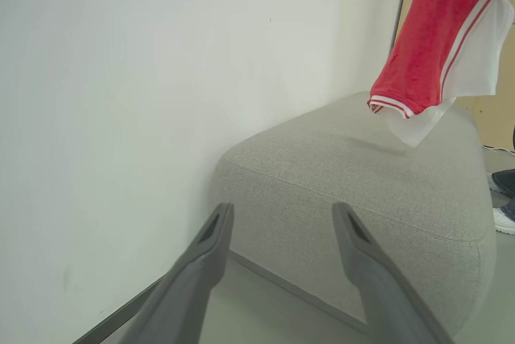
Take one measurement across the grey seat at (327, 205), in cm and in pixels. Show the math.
Actual size ≈ 53.3 cm
Edges: (208, 195), (492, 220)
Size in the image = √((492 - 208)² + (220 - 195)²) = 285 px
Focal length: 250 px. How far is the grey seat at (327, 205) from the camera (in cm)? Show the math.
Distance from the camera = focal length × actual size / size in the image = 250 × 53.3 / 285 = 46.8 cm
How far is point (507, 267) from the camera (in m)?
0.720
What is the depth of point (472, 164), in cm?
50.1
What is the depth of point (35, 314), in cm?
37.9
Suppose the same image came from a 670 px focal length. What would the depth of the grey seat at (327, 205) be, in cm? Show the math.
Distance from the camera = focal length × actual size / size in the image = 670 × 53.3 / 285 = 125.3 cm
